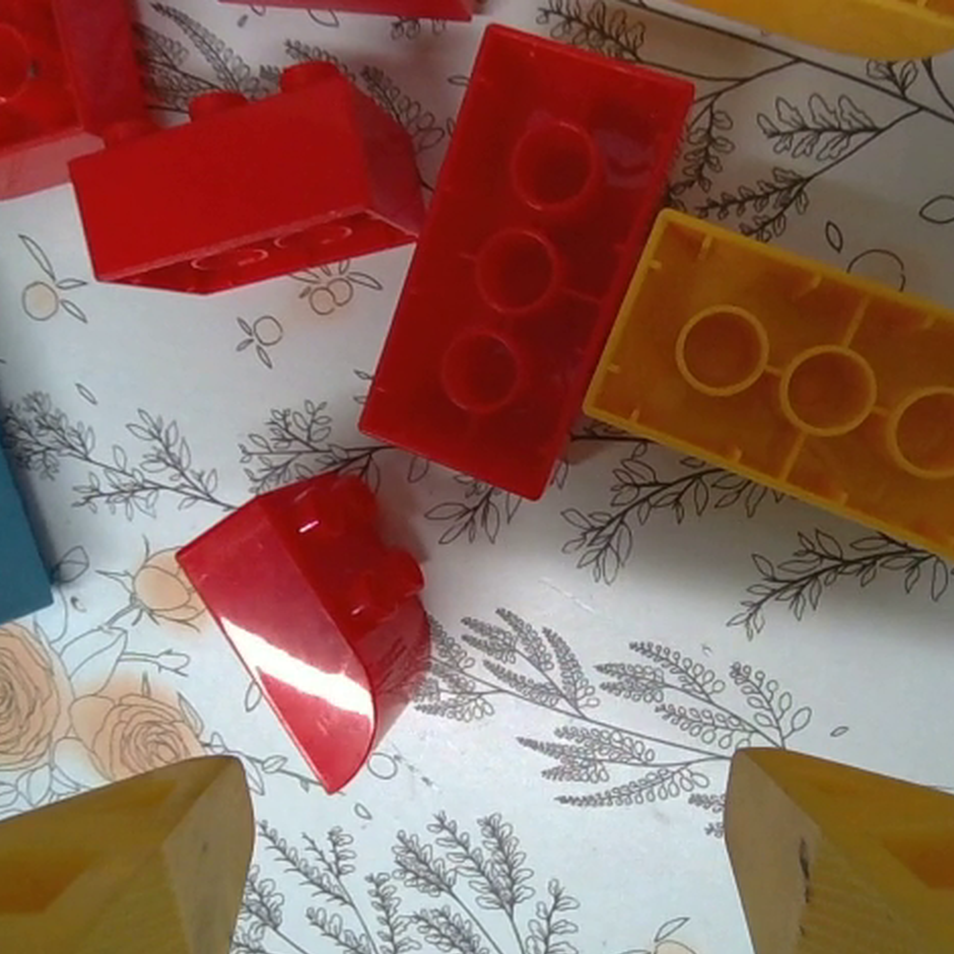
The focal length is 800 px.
the red lego near x=565, y=143 real-world length (centimeters) ... 6.3
width (the red lego near x=565, y=143) (centimeters) ... 3.2
distance camera to the orange lego near x=904, y=415 (centimeters) ... 11.3
the red lego near x=565, y=143 distance from viewpoint (centimeters) ... 11.6
